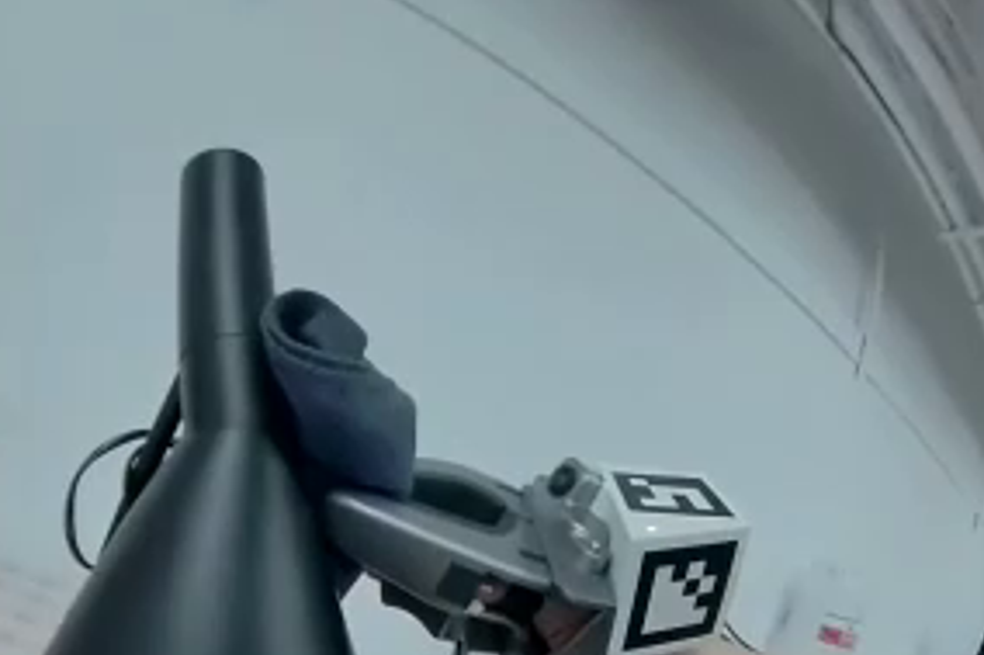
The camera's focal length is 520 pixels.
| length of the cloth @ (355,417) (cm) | 8.9 |
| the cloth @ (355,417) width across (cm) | 4.1 |
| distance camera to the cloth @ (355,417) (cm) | 20.0 |
